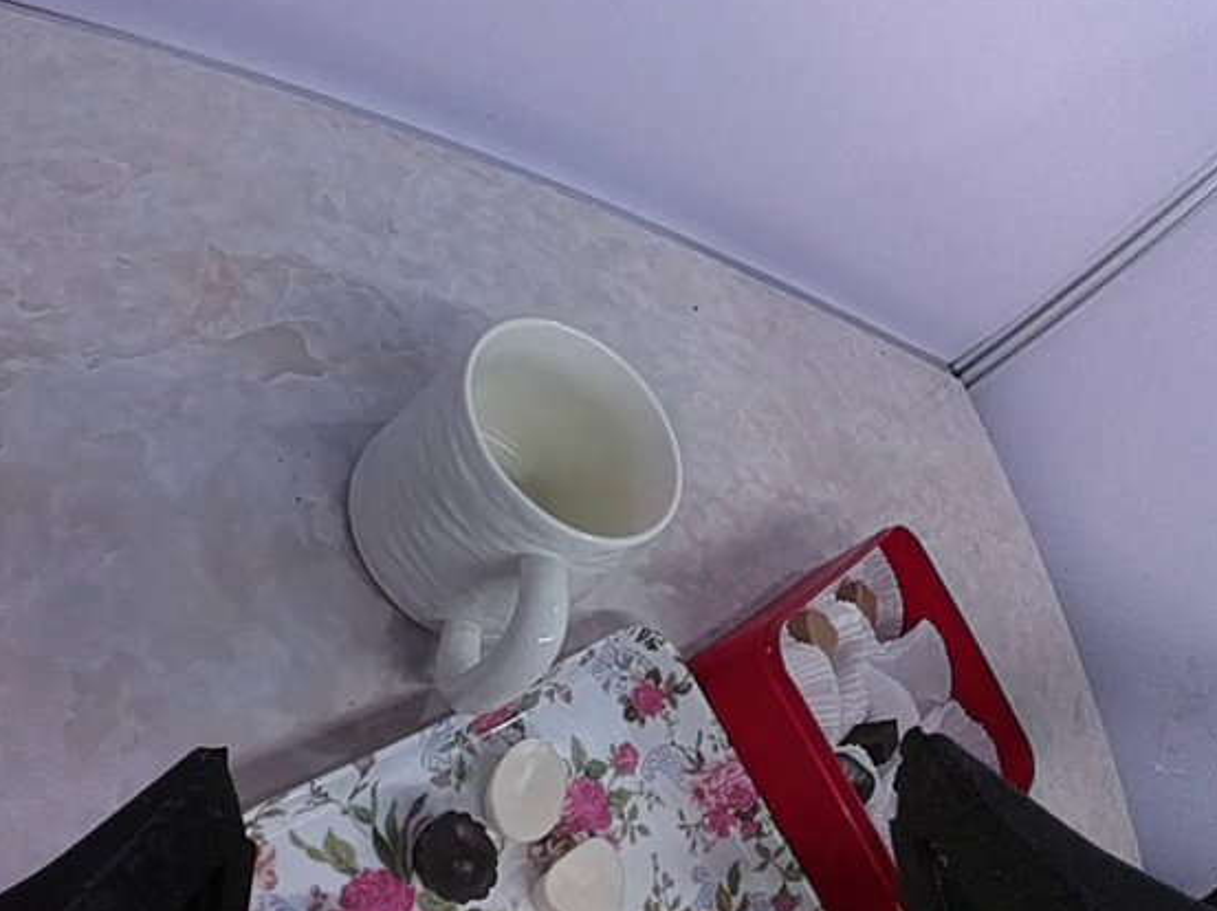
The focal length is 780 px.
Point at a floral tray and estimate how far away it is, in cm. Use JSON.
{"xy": [661, 788], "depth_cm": 29.1}
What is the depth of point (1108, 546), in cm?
70.5
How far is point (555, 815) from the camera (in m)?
0.243
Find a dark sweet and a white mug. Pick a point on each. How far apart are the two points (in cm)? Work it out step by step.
Dark sweet: pixel (456, 854), depth ≈ 21.2 cm
White mug: pixel (553, 463), depth ≈ 30.9 cm
Offset across the image ≈ 12.0 cm
Depth offset = 30.9 - 21.2 = 9.7 cm
Total distance = √(offset across the image² + depth offset²) = √(12.0² + 9.7²) = 15.4 cm
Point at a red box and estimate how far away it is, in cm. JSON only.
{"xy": [773, 733], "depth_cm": 29.4}
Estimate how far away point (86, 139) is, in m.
0.299
